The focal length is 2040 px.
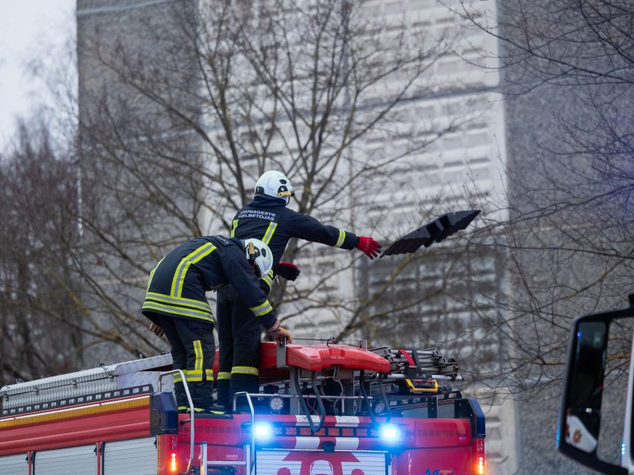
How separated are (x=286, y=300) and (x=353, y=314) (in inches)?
93.4

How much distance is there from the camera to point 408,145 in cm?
3082

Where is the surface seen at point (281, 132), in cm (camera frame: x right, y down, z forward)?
(-55, -164, 3180)

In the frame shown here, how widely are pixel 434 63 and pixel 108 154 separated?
5.14 metres

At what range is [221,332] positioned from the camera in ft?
50.8

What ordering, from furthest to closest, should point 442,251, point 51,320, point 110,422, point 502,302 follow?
point 51,320, point 442,251, point 502,302, point 110,422

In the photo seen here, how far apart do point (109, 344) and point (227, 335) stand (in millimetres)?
19391

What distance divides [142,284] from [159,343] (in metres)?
1.18

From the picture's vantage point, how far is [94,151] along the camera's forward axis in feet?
102

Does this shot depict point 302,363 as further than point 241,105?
No

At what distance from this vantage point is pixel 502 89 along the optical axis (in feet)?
87.5

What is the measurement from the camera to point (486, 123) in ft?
102

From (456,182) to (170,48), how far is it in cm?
483

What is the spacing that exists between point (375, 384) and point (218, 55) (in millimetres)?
15289

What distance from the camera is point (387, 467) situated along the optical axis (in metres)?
13.8

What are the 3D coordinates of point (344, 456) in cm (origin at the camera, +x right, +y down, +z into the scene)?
(18, 145, 1354)

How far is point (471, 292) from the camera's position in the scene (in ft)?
76.5

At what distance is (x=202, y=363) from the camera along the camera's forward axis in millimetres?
14334

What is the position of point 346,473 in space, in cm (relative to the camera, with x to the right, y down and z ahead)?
(20, 156, 1352)

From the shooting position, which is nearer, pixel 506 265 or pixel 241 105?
pixel 506 265

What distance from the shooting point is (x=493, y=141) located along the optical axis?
30829 mm

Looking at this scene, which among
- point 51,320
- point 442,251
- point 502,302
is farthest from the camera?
point 51,320
